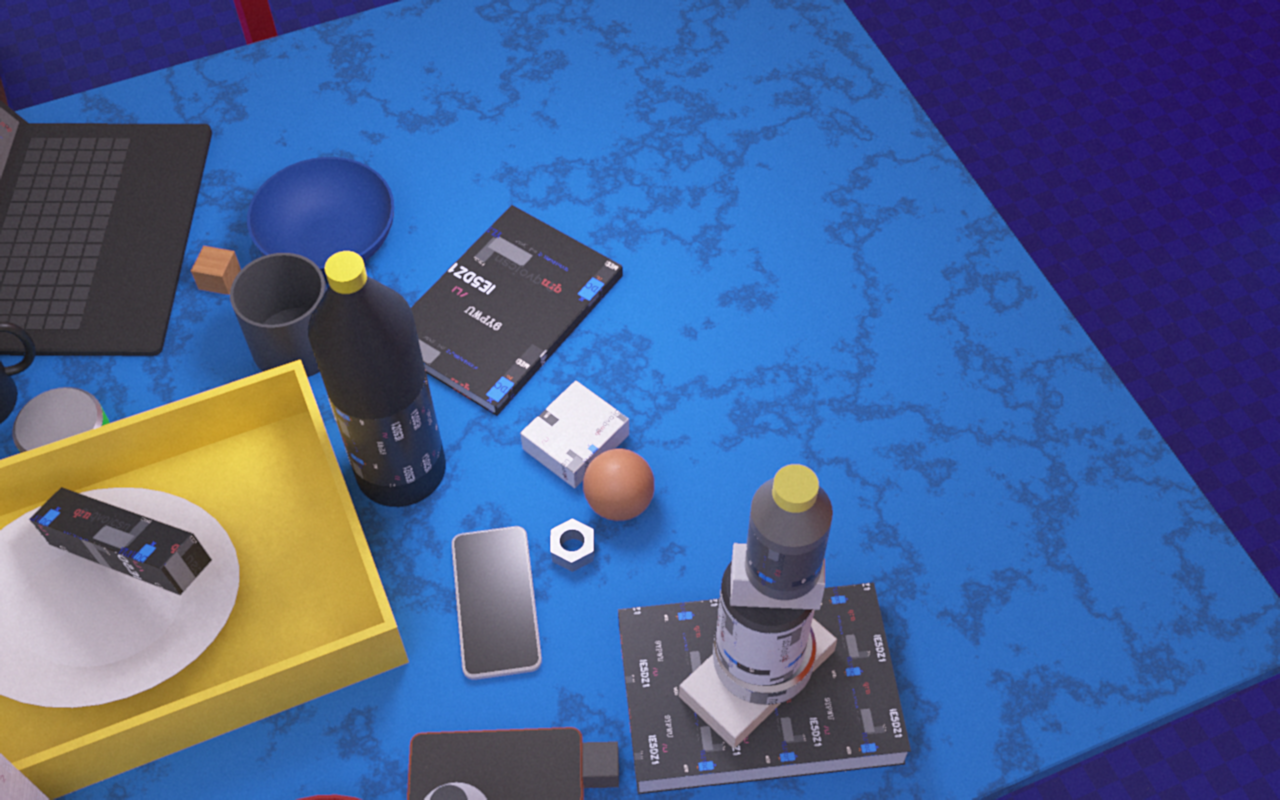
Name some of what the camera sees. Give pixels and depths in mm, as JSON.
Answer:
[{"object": "bottle", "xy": [788, 534], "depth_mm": 999}, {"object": "book", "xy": [795, 734], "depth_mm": 1240}]

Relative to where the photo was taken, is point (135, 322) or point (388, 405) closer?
point (388, 405)

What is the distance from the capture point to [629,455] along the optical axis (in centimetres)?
135.8

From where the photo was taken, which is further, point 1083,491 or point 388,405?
point 1083,491

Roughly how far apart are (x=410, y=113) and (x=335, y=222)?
0.177m

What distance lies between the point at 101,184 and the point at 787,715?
3.096ft

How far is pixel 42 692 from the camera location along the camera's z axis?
4.045 ft

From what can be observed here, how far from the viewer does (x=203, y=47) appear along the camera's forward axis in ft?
9.327

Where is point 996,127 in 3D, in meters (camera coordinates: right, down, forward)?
(0.655, -0.501, 2.713)

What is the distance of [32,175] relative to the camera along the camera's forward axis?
1618 millimetres

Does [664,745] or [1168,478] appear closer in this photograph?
[664,745]

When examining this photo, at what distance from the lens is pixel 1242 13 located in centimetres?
287.3

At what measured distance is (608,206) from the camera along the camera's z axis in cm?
160.3

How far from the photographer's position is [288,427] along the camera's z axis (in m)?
1.447

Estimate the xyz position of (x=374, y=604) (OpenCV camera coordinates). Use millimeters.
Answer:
(-241, 186, 1342)

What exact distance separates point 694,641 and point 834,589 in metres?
0.135

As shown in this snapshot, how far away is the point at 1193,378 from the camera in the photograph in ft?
7.890

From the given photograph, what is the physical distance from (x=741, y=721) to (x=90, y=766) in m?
0.543
